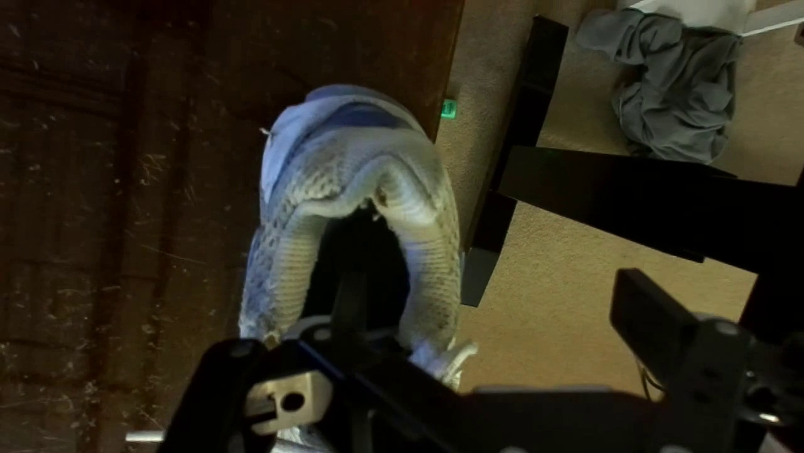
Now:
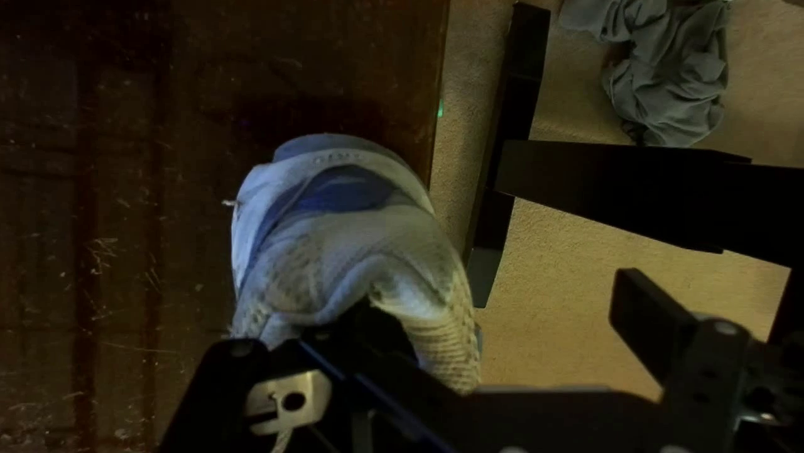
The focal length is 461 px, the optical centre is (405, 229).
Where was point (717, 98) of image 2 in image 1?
[722, 129]
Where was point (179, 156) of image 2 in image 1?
[225, 92]
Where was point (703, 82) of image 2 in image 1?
[709, 111]
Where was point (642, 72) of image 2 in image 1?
[652, 96]
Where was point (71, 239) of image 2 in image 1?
[128, 152]
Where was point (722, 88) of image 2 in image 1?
[728, 119]
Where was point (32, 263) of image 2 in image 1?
[93, 168]
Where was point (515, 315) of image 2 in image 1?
[506, 319]
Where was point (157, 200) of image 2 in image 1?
[202, 127]
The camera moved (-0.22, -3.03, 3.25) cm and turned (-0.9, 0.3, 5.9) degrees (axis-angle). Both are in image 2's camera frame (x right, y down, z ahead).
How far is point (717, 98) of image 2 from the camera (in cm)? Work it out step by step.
In image 1: (722, 129)
Lens distortion: small
Without the rotation = (722, 129) rotated by (0.9, -0.3, -5.9) degrees = (707, 90)
Shift in x = 707 − 717 = -10 px
Pixels from centre = 707 − 405 = 302 px
Depth = (focal length × move right − pixels from centre × move ahead) / shift = (461 × (-0.22) − 302 × 3.25) / (-10) = (-101.42 − 981.5) / (-10) = -1082.92 / (-10) = 108.3 cm
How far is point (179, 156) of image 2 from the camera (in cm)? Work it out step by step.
In image 1: (225, 92)
Lens distortion: small
Without the rotation = (225, 92) rotated by (0.9, -0.3, -5.9) degrees = (208, 103)
Shift in y = 103 − 156 = -53 px
Pixels from centre = 103 − 229 = -126 px
Depth = (focal length × move down − pixels from centre × move ahead) / shift = (461 × (-3.03) − (-126) × 3.25) / (-53) = (-1396.83 − (-409.5)) / (-53) = -987.33 / (-53) = 18.6 cm
